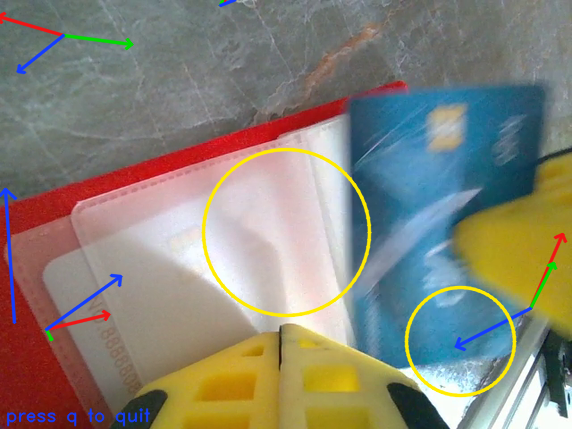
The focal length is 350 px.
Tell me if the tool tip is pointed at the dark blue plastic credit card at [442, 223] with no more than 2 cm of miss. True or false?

false

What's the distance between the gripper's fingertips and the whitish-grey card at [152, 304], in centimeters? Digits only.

3.9

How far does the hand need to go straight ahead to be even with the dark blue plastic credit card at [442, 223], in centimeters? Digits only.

2.4

